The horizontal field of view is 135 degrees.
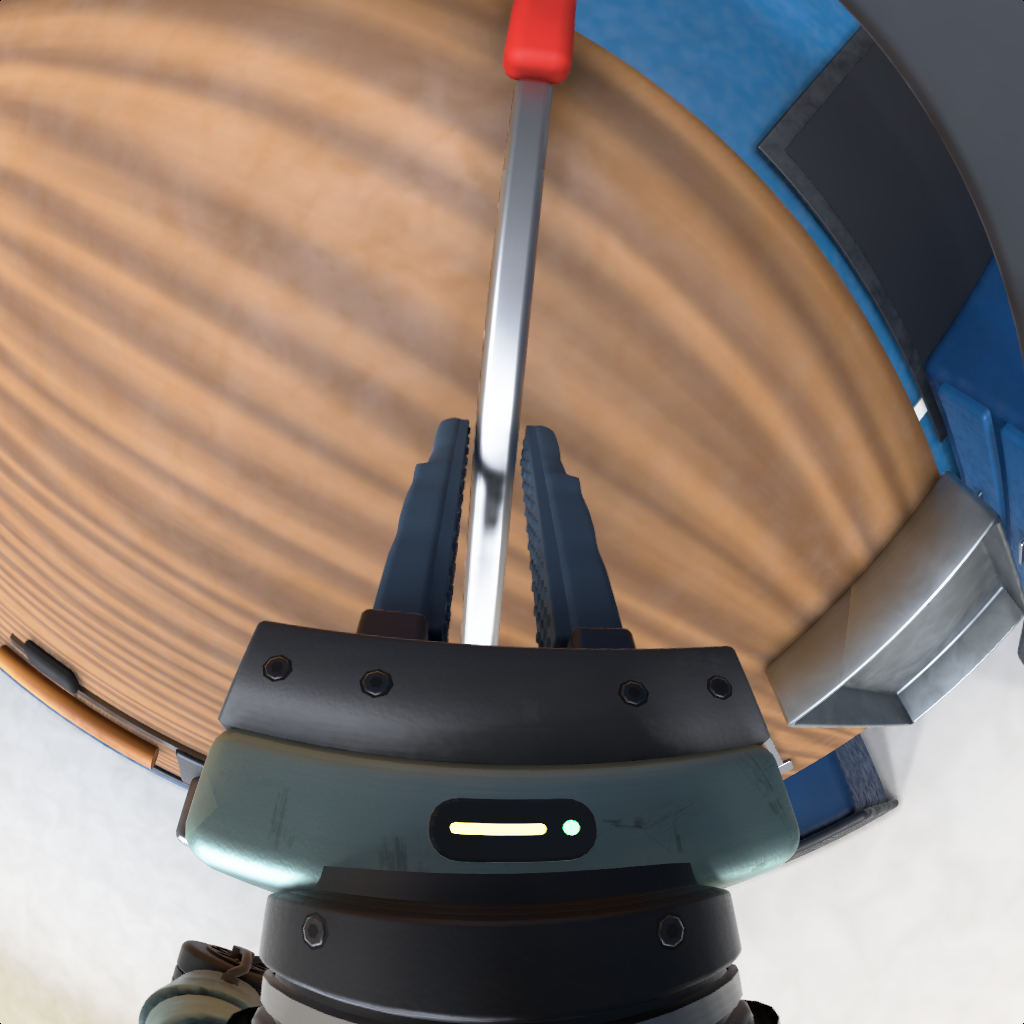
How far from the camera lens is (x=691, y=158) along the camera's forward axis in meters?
0.158

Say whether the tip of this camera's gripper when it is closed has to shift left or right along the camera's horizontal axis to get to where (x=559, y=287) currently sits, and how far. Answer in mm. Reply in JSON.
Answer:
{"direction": "right", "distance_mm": 31}

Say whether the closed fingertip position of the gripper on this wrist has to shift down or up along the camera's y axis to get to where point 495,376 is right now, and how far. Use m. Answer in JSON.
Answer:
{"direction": "up", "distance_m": 0.020}

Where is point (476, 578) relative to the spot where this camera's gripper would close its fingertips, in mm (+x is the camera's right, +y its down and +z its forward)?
(-8, 53, 1)

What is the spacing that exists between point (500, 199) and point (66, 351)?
333mm

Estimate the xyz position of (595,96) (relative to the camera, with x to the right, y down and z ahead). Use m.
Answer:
(0.041, -0.203, 0.141)

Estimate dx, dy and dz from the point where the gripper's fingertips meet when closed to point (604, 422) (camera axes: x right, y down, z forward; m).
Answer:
(0.060, -0.025, 0.082)

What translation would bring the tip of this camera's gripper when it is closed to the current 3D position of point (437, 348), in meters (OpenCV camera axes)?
(-0.034, -0.060, 0.054)

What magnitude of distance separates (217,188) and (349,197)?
0.083m

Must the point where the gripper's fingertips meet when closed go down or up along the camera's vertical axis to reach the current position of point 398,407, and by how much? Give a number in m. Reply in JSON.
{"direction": "up", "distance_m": 0.033}

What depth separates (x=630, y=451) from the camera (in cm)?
25.9

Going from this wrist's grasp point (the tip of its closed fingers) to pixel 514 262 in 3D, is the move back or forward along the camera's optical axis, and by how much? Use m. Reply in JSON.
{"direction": "back", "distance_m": 0.029}

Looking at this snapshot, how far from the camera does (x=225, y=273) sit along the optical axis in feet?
0.598

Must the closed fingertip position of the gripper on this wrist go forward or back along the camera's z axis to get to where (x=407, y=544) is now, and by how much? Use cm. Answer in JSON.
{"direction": "back", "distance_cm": 7.0}

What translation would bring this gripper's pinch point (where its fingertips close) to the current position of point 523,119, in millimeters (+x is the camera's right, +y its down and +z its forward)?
(11, -124, -46)

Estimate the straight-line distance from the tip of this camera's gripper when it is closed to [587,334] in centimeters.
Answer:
9.7

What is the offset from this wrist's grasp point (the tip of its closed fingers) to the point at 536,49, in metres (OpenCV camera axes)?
(0.016, -0.153, -0.066)

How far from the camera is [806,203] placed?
0.752m

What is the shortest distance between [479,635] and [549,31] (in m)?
0.257

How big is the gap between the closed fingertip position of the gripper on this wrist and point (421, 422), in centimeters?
9.4
